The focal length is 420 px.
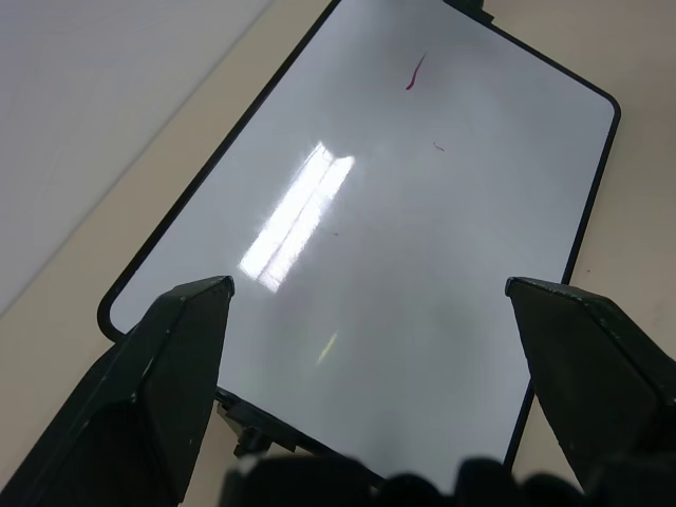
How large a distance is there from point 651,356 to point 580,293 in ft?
0.061

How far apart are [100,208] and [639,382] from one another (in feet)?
0.893

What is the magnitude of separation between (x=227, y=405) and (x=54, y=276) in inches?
5.85

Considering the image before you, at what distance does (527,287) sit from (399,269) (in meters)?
0.101

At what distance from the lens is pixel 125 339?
0.066m

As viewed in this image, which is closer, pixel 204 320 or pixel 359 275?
pixel 204 320

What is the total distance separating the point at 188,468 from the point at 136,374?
2.2cm

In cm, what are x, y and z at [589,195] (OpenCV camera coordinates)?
(15.3, -3.6, 25.1)

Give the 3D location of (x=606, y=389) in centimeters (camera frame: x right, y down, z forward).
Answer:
(4.4, 2.2, 6.8)

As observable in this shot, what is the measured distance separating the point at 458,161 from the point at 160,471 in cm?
20.7

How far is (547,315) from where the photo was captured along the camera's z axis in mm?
87

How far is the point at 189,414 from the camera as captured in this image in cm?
7.7

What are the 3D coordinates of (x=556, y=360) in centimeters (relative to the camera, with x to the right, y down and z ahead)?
(4.3, 2.1, 8.3)

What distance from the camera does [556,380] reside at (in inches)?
3.23

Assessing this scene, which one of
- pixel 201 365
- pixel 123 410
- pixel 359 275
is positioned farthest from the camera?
pixel 359 275

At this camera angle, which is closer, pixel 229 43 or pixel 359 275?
pixel 359 275

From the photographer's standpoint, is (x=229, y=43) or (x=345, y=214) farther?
(x=229, y=43)

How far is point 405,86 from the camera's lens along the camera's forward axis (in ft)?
0.785

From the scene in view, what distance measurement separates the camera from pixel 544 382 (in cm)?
8.6

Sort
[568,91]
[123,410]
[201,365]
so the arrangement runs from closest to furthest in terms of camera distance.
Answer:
1. [123,410]
2. [201,365]
3. [568,91]

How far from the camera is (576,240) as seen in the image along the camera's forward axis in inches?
9.29

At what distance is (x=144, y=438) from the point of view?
6.2 centimetres

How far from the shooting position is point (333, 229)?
0.199 m
